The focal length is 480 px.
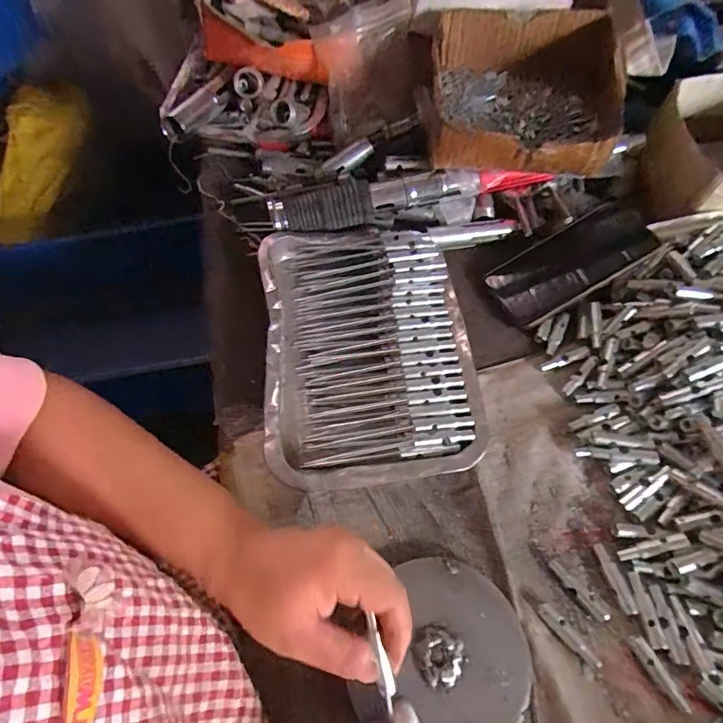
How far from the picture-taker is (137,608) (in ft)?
0.784

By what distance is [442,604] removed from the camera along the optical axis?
0.352 meters

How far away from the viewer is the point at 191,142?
1.733 ft

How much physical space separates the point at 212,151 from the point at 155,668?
20.12 inches

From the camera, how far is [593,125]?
0.491 meters

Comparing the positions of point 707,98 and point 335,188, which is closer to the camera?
point 335,188

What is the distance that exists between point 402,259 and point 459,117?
0.181 metres

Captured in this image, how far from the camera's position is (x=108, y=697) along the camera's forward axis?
0.206 metres

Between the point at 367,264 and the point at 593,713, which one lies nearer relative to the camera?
the point at 593,713

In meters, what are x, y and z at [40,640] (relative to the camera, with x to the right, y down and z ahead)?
(-0.126, 0.109, 0.188)

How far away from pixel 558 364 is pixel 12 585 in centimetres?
42.9

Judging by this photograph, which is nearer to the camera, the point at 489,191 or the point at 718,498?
the point at 718,498

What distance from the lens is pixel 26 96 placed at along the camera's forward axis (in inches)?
35.37

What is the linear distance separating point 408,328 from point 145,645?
0.305 m

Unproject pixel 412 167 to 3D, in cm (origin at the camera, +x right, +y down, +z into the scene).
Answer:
(5.5, -20.8, 51.5)

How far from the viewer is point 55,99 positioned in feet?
3.009

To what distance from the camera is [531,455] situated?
421 millimetres

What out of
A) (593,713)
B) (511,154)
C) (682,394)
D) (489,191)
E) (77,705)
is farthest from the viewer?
(489,191)

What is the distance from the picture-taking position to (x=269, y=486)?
39.1cm

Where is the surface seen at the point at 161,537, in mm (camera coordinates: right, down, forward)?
(-129, 113, 309)

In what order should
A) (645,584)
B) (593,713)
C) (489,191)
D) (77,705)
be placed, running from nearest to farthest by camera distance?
(77,705)
(593,713)
(645,584)
(489,191)

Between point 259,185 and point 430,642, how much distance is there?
0.472m

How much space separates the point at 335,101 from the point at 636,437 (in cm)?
46.9
